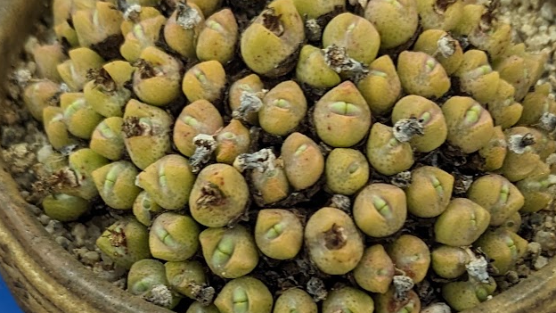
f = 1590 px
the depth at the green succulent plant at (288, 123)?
36 cm
